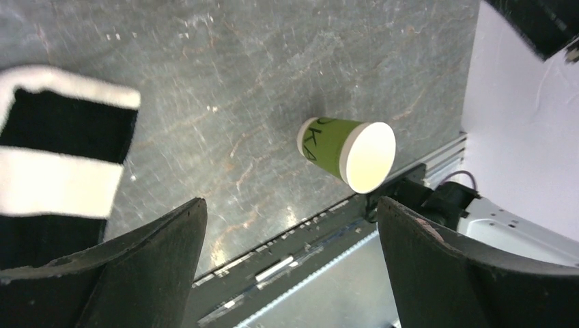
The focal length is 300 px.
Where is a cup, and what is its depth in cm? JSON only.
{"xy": [348, 146], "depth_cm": 33.0}
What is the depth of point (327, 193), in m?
0.495
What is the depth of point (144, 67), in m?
0.275
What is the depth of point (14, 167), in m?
0.231
